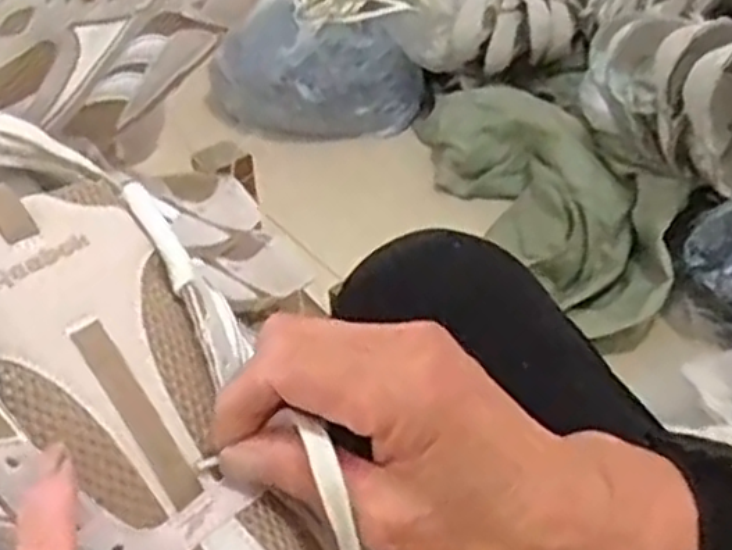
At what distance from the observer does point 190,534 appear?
0.277 m

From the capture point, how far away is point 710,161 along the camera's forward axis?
3.430 ft

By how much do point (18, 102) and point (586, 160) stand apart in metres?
0.909

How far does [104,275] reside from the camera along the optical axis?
0.298 meters

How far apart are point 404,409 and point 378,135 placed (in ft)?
3.811

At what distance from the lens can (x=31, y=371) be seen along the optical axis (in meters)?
0.278

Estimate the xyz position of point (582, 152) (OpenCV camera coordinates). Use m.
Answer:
(0.287, -0.164, 1.194)

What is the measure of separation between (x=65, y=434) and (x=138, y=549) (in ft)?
0.135

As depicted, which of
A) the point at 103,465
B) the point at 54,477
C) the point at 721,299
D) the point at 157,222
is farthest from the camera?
the point at 721,299

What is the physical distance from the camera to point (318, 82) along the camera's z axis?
1301 mm

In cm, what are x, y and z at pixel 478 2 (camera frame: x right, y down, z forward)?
(16.7, -40.7, 131.8)

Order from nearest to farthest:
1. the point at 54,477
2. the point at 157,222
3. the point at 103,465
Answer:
the point at 54,477
the point at 103,465
the point at 157,222

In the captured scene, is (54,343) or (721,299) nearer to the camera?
(54,343)

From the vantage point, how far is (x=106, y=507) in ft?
0.900

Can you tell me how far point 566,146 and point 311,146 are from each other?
36.4 centimetres

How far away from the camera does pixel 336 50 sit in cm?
130.7

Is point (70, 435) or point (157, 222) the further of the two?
point (157, 222)

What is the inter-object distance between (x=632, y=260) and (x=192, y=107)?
29.39 inches

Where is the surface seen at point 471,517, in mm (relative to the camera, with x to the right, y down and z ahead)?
(30, 70, 266)

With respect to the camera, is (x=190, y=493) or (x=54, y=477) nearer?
(x=54, y=477)

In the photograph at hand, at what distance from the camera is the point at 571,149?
120.0 centimetres

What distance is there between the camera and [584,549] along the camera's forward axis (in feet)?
0.888

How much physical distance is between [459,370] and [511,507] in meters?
0.042
